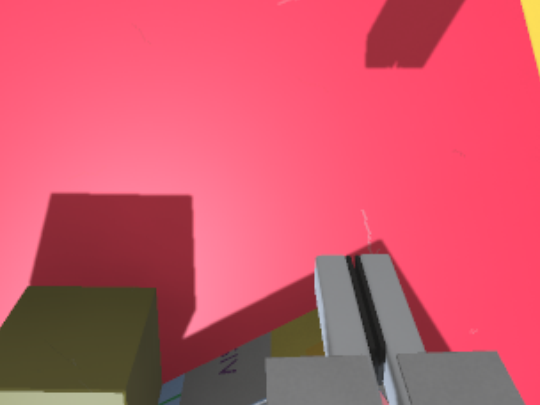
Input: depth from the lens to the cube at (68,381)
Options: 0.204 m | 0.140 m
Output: 0.140 m
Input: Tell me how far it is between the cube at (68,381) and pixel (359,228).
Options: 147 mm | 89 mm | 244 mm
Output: 89 mm
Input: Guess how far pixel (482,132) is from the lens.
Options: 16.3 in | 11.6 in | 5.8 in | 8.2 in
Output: 5.8 in
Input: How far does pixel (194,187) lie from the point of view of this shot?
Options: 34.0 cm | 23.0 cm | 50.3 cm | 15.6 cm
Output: 15.6 cm
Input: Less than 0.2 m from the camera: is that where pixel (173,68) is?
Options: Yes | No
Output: Yes
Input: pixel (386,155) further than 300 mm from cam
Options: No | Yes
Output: No
